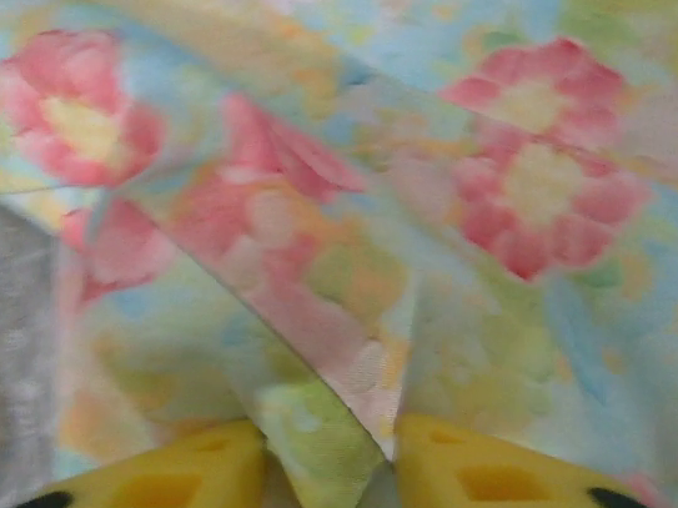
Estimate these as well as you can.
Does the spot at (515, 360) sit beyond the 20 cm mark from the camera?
no
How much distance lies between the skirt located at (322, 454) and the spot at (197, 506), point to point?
I'd say 2.5 cm.
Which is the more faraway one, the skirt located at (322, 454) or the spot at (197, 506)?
Looks like the skirt located at (322, 454).
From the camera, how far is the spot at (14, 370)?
13.5 cm or so.
